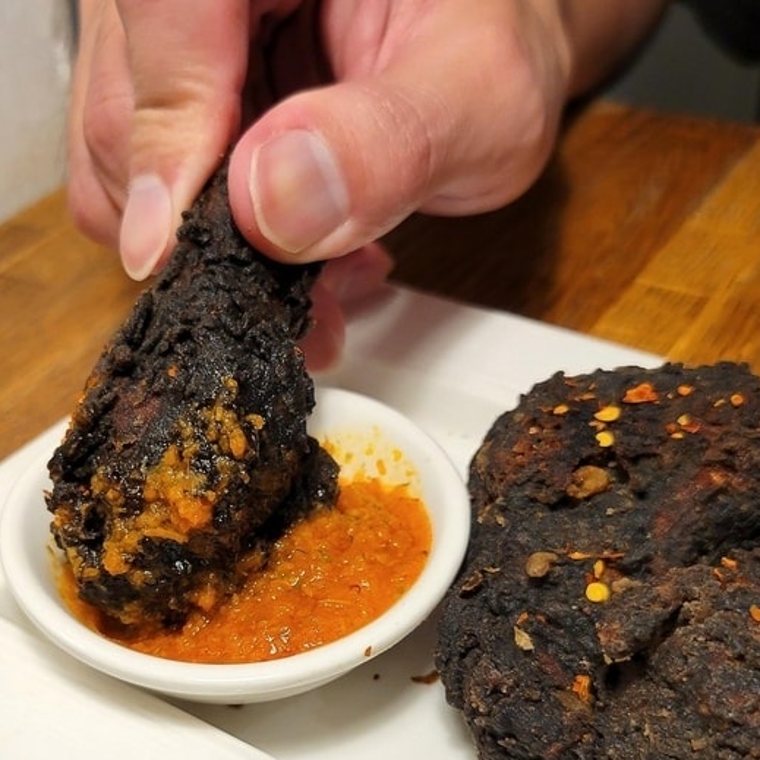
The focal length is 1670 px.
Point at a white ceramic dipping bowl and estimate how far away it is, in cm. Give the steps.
Location: (283, 675)
Edges: (40, 627), (467, 505)
Span in pixels = sqrt((467 - 40)**2 + (627 - 505)**2) = 444 px
Actual span ~ 8.2 cm
Distance from the camera = focal length * actual span / span in pixels = 1670 * 8.2 / 444 = 30.8 cm
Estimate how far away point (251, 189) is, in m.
0.32
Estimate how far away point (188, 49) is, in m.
0.36
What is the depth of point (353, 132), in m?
0.33
